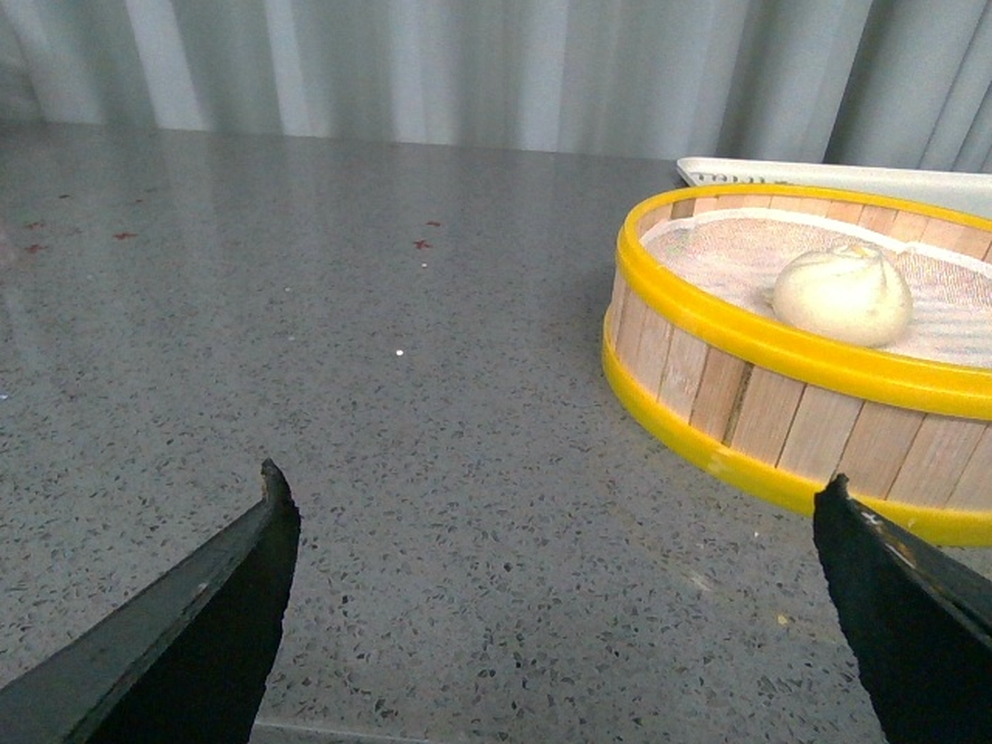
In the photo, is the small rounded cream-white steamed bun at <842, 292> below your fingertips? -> No
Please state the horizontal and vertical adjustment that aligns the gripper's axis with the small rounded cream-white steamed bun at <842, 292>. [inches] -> Right 5.6 in, then down 1.2 in
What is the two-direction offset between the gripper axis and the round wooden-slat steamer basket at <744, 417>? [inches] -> Right 3.3 in, then down 2.2 in
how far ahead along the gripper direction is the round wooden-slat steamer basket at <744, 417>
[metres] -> Roughly 0.112 m
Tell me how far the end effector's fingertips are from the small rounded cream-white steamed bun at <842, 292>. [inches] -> Roughly 8.9 in
